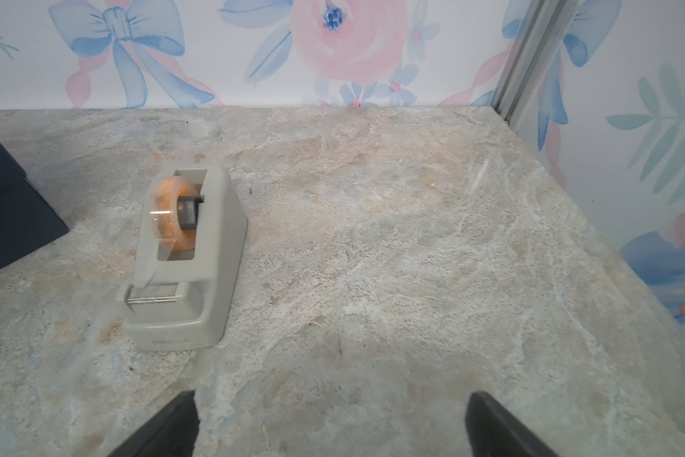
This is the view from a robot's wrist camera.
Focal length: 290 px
fingertip plane to the small beige tape dispenser at pixel 174,304 - 62 mm
left or right the small beige tape dispenser at pixel 174,304 - left
